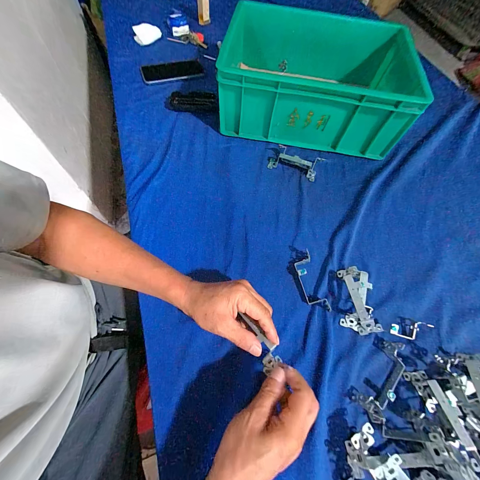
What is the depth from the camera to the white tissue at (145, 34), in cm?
69.8
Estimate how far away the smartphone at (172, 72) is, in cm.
63.3
